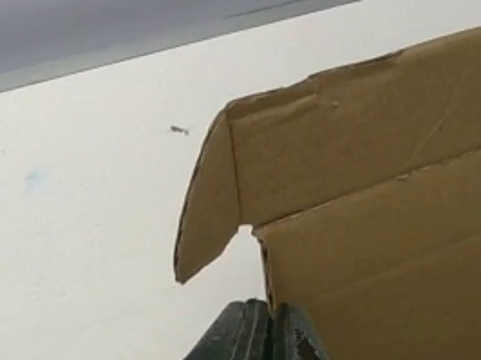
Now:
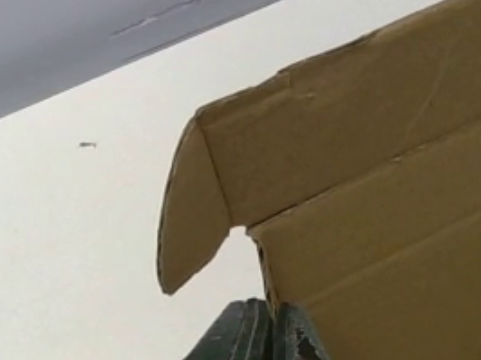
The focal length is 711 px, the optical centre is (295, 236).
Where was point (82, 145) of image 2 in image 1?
[173, 129]
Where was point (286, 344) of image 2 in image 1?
on the gripper
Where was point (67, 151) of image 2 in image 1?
[156, 131]
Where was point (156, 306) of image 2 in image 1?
hidden
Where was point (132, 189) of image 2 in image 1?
hidden
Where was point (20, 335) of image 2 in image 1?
[92, 355]
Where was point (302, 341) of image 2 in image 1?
on the gripper
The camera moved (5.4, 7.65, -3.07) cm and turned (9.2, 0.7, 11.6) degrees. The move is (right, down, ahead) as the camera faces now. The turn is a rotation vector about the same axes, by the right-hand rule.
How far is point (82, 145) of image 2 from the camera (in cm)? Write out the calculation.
In image 1: (173, 129)
Lens distortion: small
Without the rotation = (173, 129) rotated by (-9.2, -0.7, -11.6) degrees = (158, 270)
Parallax in y = 270 − 145 = 125 px
Pixels from centre = 270 − 236 = 34 px
Depth = (focal length × move down − pixels from centre × move ahead) ÷ parallax = (711 × 7.65 − 34 × (-3.07)) ÷ 125 = (5439.15 − (-104.38)) ÷ 125 = 5543.53 ÷ 125 = 44.3 cm
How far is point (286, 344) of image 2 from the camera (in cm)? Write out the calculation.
In image 1: it moves with the camera, so can't triangulate
Estimated depth ≈ 11.5 cm
